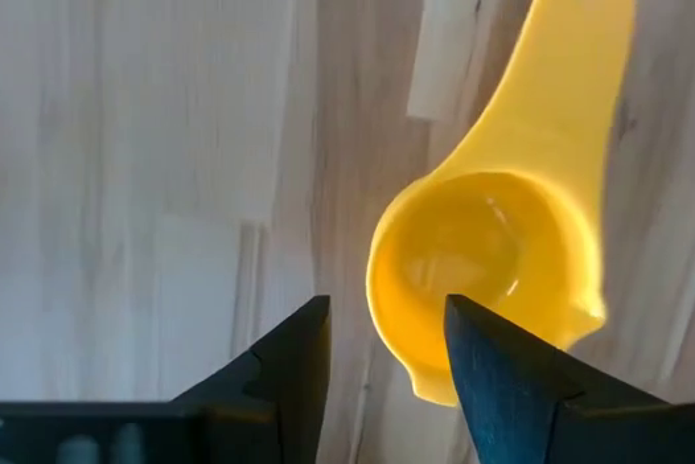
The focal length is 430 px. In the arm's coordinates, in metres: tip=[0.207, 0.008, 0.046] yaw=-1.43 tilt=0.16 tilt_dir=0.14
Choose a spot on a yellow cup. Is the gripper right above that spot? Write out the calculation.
Yellow cup: at (488, 233)
Spot straight below the gripper: (387, 289)
Offset right in the image ≈ 0.041 m
Offset up in the image ≈ 0.012 m
Image right, in the arm's axes = (cos(yaw), sin(yaw)) = (cos(-1.43), sin(-1.43)) = (0.140, -0.990)
Image up, in the arm's axes = (-sin(yaw), cos(yaw)) = (0.990, 0.140)
Move = offset right · image right + offset up · image up = 0.041 · (0.140, -0.990) + 0.012 · (0.990, 0.140) = (0.018, -0.039) m
Target = tip + move = (0.207, 0.008) + (0.018, -0.039) = (0.225, -0.031) m
Length of the move = √(0.018² + (-0.039)²) = 0.043 m
Lined up (within 0.02 m)? 0.043 ≥ 0.02, so no
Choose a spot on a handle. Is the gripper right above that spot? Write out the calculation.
Handle: at (541, 131)
Spot straight below the gripper: (387, 289)
Offset right in the image ≈ 0.043 m
Offset up in the image ≈ 0.047 m
Image right, in the arm's axes = (cos(yaw), sin(yaw)) = (cos(-1.43), sin(-1.43)) = (0.140, -0.990)
Image up, in the arm's axes = (-sin(yaw), cos(yaw)) = (0.990, 0.140)
Move = offset right · image right + offset up · image up = 0.043 · (0.140, -0.990) + 0.047 · (0.990, 0.140) = (0.053, -0.036) m
Target = tip + move = (0.207, 0.008) + (0.053, -0.036) = (0.260, -0.028) m
Length of the move = √(0.053² + (-0.036)²) = 0.064 m
Lined up (within 0.02 m)? 0.064 ≥ 0.02, so no
